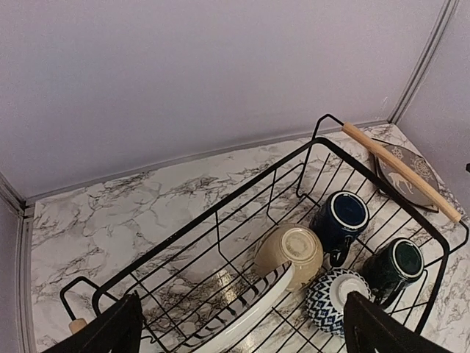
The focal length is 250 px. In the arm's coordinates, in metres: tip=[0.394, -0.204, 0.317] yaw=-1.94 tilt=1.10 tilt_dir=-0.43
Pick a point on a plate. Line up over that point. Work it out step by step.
Plate: pixel (244, 312)
Going straight down, the gripper lands at: (226, 330)
Gap right in the picture: about 0.015 m
Gap up in the picture: about 0.014 m
Picture right, in the arm's axes = (cos(yaw), sin(yaw)) = (cos(-1.94), sin(-1.94)) = (-0.361, -0.933)
Picture up, in the arm's axes = (-sin(yaw), cos(yaw)) = (0.933, -0.361)
Move = gap right * picture right + gap up * picture up = 0.015 * (-0.361, -0.933) + 0.014 * (0.933, -0.361) = (0.008, -0.019) m
Goal = tip + move = (0.394, -0.204) + (0.008, -0.019) = (0.402, -0.223) m
Distance to move = sqrt(0.008^2 + (-0.019)^2) = 0.021 m
Lined up to begin with (within 0.02 m)? 0.021 >= 0.02, so no
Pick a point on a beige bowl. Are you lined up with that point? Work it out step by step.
Beige bowl: pixel (291, 242)
Going straight down, the gripper lands at: (226, 330)
Gap right in the picture: about 0.100 m
Gap up in the picture: about 0.134 m
Picture right, in the arm's axes = (cos(yaw), sin(yaw)) = (cos(-1.94), sin(-1.94)) = (-0.361, -0.933)
Picture up, in the arm's axes = (-sin(yaw), cos(yaw)) = (0.933, -0.361)
Move = gap right * picture right + gap up * picture up = 0.100 * (-0.361, -0.933) + 0.134 * (0.933, -0.361) = (0.089, -0.142) m
Goal = tip + move = (0.394, -0.204) + (0.089, -0.142) = (0.483, -0.346) m
Distance to move = sqrt(0.089^2 + (-0.142)^2) = 0.168 m
Lined up (within 0.02 m)? 0.168 >= 0.02, so no
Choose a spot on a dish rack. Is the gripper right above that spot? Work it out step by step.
Dish rack: pixel (188, 279)
Going straight down, the gripper lands at: (226, 330)
Gap right in the picture: about -0.056 m
Gap up in the picture: about 0.097 m
Picture right, in the arm's axes = (cos(yaw), sin(yaw)) = (cos(-1.94), sin(-1.94)) = (-0.361, -0.933)
Picture up, in the arm's axes = (-sin(yaw), cos(yaw)) = (0.933, -0.361)
Move = gap right * picture right + gap up * picture up = -0.056 * (-0.361, -0.933) + 0.097 * (0.933, -0.361) = (0.111, 0.017) m
Goal = tip + move = (0.394, -0.204) + (0.111, 0.017) = (0.505, -0.187) m
Distance to move = sqrt(0.111^2 + 0.017^2) = 0.112 m
Lined up (within 0.02 m)? 0.112 >= 0.02, so no
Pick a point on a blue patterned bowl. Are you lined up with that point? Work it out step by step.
Blue patterned bowl: pixel (327, 294)
Going straight down, the gripper lands at: (226, 330)
Gap right in the picture: about 0.157 m
Gap up in the picture: about 0.055 m
Picture right, in the arm's axes = (cos(yaw), sin(yaw)) = (cos(-1.94), sin(-1.94)) = (-0.361, -0.933)
Picture up, in the arm's axes = (-sin(yaw), cos(yaw)) = (0.933, -0.361)
Move = gap right * picture right + gap up * picture up = 0.157 * (-0.361, -0.933) + 0.055 * (0.933, -0.361) = (-0.005, -0.166) m
Goal = tip + move = (0.394, -0.204) + (-0.005, -0.166) = (0.389, -0.370) m
Distance to move = sqrt((-0.005)^2 + (-0.166)^2) = 0.166 m
Lined up (within 0.02 m)? 0.166 >= 0.02, so no
